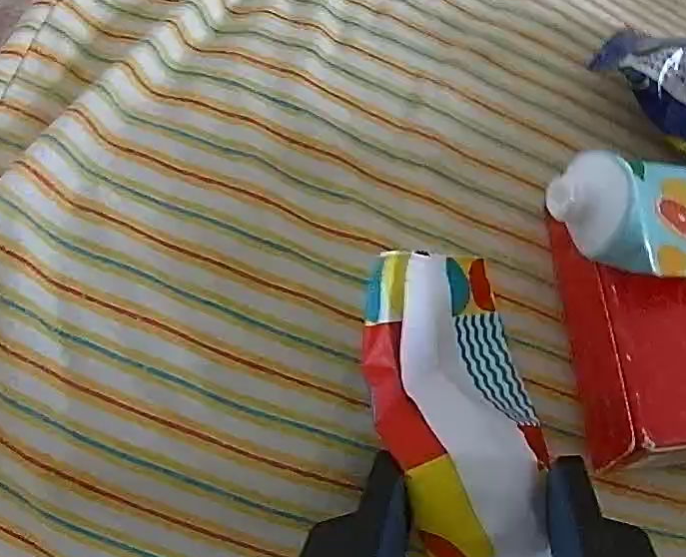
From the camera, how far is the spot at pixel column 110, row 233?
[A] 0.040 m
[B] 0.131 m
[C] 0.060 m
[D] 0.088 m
[B] 0.131 m
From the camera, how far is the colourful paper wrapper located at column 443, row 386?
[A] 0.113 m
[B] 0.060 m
[A] 0.113 m
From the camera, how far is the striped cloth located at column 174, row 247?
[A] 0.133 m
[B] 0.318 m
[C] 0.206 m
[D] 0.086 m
[A] 0.133 m
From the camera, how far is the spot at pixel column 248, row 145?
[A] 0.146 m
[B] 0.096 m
[A] 0.146 m
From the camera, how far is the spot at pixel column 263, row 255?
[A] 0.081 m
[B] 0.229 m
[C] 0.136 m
[C] 0.136 m
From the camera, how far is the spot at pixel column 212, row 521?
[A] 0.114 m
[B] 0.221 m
[A] 0.114 m
